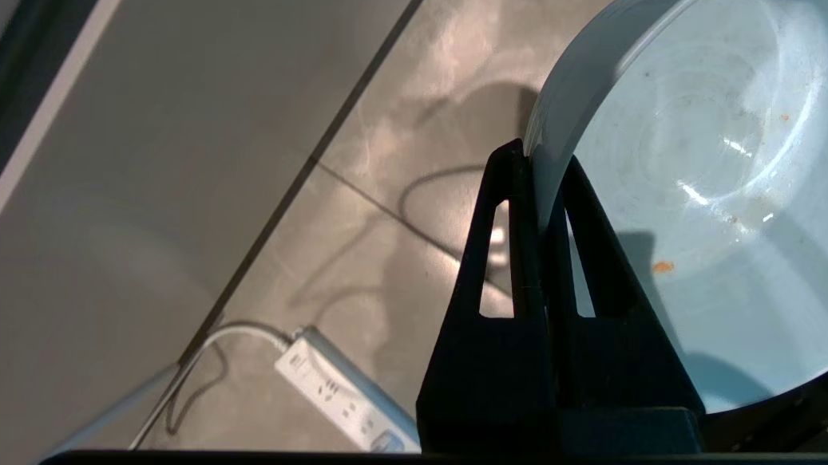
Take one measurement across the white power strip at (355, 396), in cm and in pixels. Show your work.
True span: about 6.3 cm
Endpoints: (332, 422), (370, 381)
Span in the image = sqrt((370 - 332)^2 + (422 - 381)^2) = 56 px
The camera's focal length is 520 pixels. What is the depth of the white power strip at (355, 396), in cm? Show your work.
Distance from the camera = focal length * true span / span in the image = 520 * 6.3 / 56 = 58.5 cm
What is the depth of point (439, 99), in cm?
60.0
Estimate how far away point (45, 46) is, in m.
0.189
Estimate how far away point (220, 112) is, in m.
0.321
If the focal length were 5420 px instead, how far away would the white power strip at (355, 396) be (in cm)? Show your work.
Distance from the camera = focal length * true span / span in the image = 5420 * 6.3 / 56 = 609.8 cm
